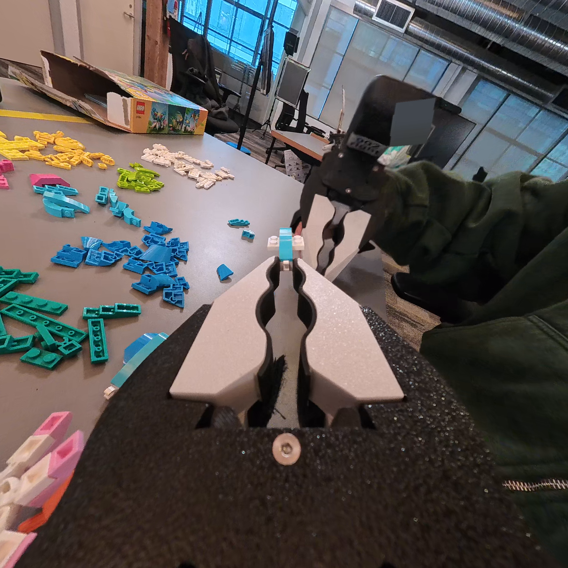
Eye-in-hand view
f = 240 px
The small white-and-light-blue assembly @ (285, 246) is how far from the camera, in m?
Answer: 0.147m.
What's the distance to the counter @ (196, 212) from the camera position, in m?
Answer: 0.327m.
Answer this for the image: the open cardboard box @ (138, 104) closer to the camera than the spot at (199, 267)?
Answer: No.
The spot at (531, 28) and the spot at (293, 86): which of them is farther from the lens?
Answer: The spot at (531, 28).
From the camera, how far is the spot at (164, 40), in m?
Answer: 2.707m.
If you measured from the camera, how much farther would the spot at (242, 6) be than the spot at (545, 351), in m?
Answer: 4.707m.
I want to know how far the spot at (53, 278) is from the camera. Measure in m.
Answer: 0.173m.
